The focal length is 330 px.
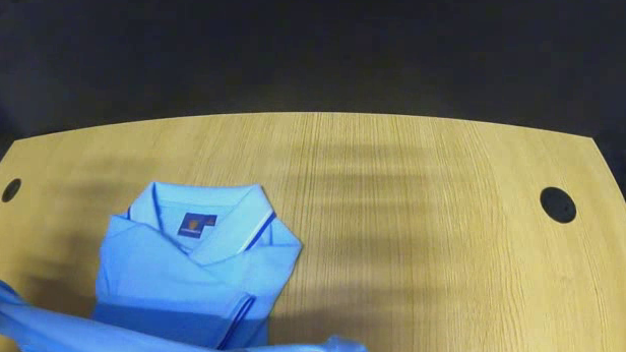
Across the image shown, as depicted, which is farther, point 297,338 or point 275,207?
point 275,207

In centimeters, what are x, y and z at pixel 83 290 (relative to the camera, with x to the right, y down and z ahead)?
(-26.1, 13.4, 27.8)

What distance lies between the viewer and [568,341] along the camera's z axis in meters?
0.20

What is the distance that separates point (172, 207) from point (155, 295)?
0.395 feet

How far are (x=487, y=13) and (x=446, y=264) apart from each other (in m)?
0.28

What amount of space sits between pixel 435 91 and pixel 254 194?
26.0 cm

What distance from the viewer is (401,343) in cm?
23.2

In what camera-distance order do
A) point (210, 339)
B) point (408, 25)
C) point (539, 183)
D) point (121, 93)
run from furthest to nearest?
1. point (121, 93)
2. point (539, 183)
3. point (408, 25)
4. point (210, 339)

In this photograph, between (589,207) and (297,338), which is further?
(589,207)

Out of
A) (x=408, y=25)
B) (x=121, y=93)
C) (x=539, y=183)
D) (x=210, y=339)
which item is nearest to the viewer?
(x=210, y=339)

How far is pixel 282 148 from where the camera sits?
405 mm

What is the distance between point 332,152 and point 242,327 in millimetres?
247

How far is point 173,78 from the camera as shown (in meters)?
0.37

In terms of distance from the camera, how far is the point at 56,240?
0.33m

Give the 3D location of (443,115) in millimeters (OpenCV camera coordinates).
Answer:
(179, -100, 422)

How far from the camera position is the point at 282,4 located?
10.60 inches

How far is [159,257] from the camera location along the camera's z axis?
0.30 m

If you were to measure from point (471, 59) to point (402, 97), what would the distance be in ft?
0.36

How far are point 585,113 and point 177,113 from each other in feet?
1.94

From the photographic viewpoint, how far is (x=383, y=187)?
35.2 centimetres

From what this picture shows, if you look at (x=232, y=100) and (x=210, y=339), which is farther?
(x=232, y=100)

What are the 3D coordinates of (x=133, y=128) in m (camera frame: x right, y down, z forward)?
(-0.284, -0.093, 0.460)

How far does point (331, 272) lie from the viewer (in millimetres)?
286
